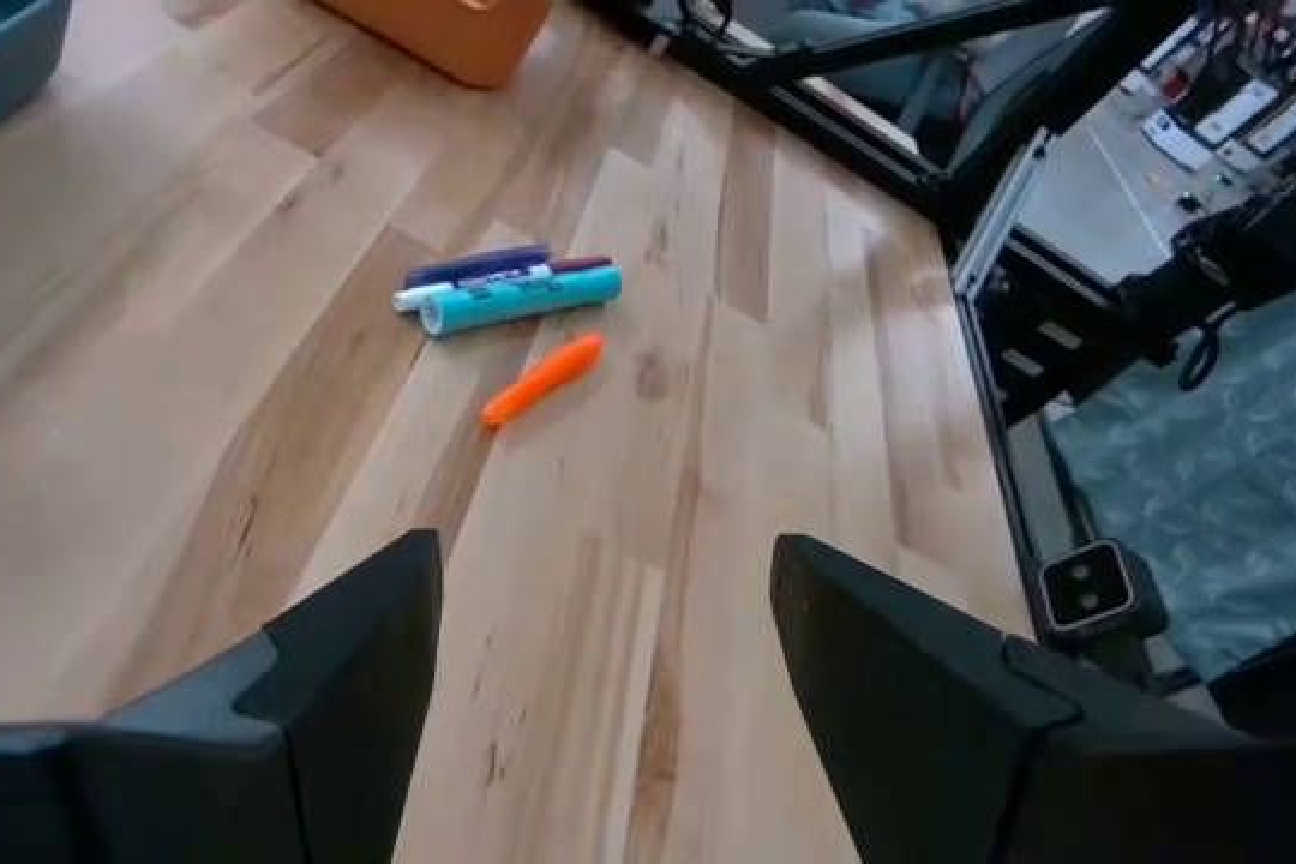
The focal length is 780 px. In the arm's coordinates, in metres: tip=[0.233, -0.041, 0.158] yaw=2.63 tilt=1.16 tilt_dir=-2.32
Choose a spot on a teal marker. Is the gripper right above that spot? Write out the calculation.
Teal marker: pixel (488, 303)
Spot straight below the gripper: (316, 859)
Error right in the image ≈ 0.023 m
Error up in the image ≈ 0.229 m
Image right, in the arm's axes = (cos(yaw), sin(yaw)) = (cos(2.63), sin(2.63)) = (-0.872, 0.490)
Image up, in the arm's axes = (-sin(yaw), cos(yaw)) = (-0.490, -0.872)
Move = error right × image right + error up × image up = 0.023 × (-0.872, 0.490) + 0.229 × (-0.490, -0.872) = (-0.132, -0.188) m
Goal = tip + move = (0.233, -0.041) + (-0.132, -0.188) = (0.101, -0.229) m
Distance to move = √((-0.132)² + (-0.188)²) = 0.230 m
Lined up (within 0.02 m)? 0.230 ≥ 0.02, so no
